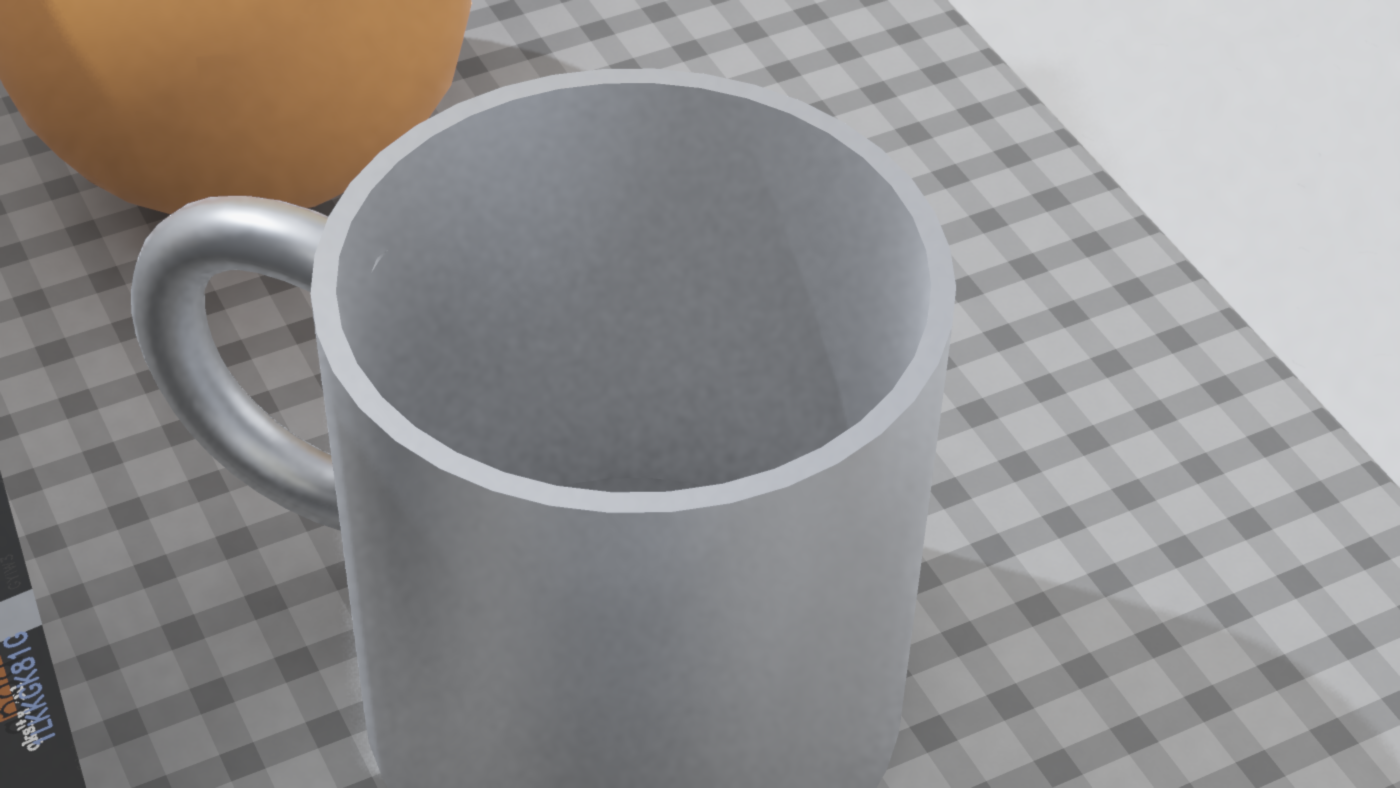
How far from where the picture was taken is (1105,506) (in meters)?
0.388

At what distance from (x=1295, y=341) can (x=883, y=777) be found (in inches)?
40.73

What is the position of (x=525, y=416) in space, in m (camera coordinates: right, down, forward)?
(-0.026, 0.003, 0.369)

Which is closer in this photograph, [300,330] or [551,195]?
[551,195]

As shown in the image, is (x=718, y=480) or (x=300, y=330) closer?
(x=718, y=480)

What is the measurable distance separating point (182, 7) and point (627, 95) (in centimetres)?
8.5

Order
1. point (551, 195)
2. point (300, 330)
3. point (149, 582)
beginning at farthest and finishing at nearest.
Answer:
point (300, 330)
point (149, 582)
point (551, 195)

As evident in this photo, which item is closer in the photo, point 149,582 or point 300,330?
point 149,582

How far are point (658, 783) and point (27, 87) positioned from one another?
0.161 m

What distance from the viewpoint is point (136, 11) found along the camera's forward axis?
377 millimetres

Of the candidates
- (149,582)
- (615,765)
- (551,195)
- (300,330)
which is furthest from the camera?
(300,330)

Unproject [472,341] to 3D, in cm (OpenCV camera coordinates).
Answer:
(-3.2, -0.7, 35.1)

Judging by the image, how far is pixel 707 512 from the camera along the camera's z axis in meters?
0.278

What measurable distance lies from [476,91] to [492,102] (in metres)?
0.131

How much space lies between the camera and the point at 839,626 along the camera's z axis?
30.7cm

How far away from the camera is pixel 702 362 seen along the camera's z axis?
14.34 inches

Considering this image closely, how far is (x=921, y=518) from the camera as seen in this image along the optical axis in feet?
1.038

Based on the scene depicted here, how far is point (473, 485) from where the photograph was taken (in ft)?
0.916

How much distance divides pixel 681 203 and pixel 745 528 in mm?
74

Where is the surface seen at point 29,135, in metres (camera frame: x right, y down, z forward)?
(-0.119, -0.046, 0.443)

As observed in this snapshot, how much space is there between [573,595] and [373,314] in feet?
0.187

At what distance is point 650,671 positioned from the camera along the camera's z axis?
11.70 inches

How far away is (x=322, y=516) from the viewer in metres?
0.357
